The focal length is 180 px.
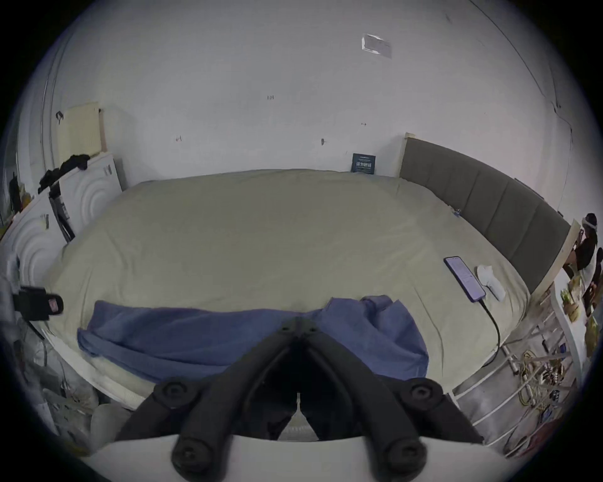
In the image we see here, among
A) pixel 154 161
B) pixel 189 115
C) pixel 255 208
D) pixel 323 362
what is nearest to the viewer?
pixel 323 362

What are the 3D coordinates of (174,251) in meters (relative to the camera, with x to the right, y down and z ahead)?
(-0.339, 0.027, 0.396)

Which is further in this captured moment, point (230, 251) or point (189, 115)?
point (189, 115)

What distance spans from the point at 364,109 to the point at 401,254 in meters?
1.028

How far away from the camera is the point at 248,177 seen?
2.968 ft

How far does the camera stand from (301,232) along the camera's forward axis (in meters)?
0.493

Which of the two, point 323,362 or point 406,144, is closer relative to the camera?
point 323,362

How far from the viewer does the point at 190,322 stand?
242 mm

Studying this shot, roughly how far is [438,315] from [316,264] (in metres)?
0.300

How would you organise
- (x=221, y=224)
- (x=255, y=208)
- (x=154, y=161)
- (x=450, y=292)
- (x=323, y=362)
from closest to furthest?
(x=323, y=362), (x=450, y=292), (x=221, y=224), (x=255, y=208), (x=154, y=161)

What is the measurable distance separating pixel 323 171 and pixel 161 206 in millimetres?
909

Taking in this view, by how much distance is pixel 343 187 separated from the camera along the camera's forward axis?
0.805 meters

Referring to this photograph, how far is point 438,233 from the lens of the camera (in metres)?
0.511

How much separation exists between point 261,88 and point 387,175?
106.6cm

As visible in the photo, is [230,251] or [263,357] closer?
[263,357]

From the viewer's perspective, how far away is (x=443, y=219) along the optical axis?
576mm

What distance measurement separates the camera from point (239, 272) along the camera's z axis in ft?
1.200

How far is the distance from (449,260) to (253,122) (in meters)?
1.198

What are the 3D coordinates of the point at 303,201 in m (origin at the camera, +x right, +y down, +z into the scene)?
(0.006, -0.150, 0.656)

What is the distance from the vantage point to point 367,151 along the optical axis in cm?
109.5

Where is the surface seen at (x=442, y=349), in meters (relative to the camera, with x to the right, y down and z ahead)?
(0.264, 0.203, 0.225)

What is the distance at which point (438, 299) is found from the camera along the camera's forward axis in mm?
316

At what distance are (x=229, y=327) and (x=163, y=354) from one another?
124 mm
